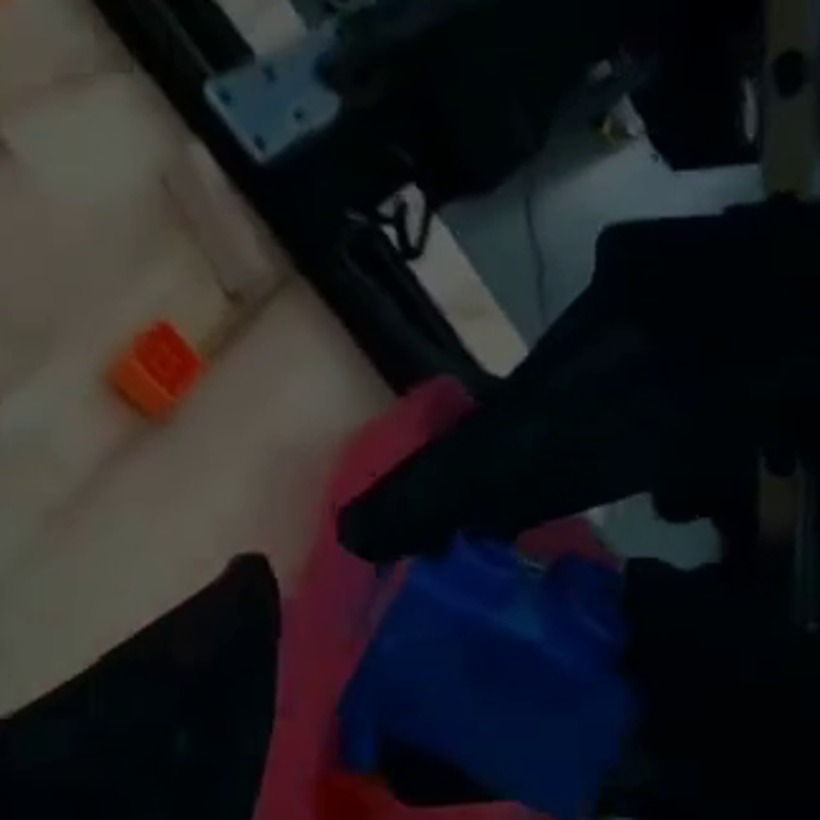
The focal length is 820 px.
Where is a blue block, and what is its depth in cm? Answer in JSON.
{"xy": [490, 687], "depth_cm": 10.4}
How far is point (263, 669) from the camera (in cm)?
9.5
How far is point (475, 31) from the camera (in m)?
0.383
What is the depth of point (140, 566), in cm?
35.0
